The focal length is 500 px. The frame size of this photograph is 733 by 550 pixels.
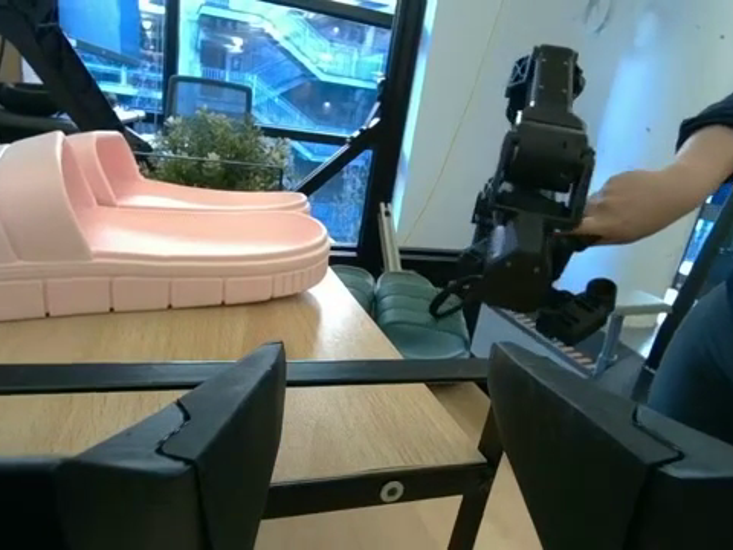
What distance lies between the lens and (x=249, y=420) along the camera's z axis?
7.8 centimetres

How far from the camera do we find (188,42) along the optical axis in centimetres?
310.9

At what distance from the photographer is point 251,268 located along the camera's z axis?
0.238 meters

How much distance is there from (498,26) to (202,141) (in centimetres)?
306.5

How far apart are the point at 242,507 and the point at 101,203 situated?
9.87 inches

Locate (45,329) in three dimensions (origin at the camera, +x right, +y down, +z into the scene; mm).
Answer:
(-131, 22, 194)

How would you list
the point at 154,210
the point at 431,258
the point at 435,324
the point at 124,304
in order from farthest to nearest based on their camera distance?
the point at 431,258 > the point at 435,324 > the point at 154,210 > the point at 124,304

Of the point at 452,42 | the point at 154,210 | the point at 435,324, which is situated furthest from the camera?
the point at 452,42

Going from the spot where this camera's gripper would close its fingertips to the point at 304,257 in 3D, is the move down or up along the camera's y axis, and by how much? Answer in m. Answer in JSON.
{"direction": "up", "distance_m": 0.029}

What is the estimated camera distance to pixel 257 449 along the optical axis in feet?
0.271

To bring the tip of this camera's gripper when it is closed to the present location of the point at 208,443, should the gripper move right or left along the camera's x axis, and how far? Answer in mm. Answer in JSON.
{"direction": "left", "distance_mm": 26}

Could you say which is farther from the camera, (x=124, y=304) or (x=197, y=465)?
(x=124, y=304)

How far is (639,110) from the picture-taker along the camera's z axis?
339.9 centimetres

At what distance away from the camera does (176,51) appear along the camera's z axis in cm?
301.7

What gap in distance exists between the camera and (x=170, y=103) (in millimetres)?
2774

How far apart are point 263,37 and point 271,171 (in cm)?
308.2

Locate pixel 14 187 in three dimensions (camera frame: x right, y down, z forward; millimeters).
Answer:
(-139, -35, 187)

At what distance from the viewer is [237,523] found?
0.243 ft

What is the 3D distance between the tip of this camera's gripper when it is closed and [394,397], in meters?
0.080

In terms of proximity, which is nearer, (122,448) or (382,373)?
(122,448)

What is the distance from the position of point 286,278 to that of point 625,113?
12.398 feet

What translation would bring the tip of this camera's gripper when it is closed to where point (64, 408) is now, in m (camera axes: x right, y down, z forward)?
(-0.101, 0.022, 0.042)

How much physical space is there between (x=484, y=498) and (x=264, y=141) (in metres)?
0.517

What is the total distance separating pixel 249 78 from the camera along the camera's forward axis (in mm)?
3287

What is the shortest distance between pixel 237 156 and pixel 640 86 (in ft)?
11.828

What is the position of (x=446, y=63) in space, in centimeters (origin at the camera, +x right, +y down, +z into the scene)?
(48.7, -129.4, 305.2)
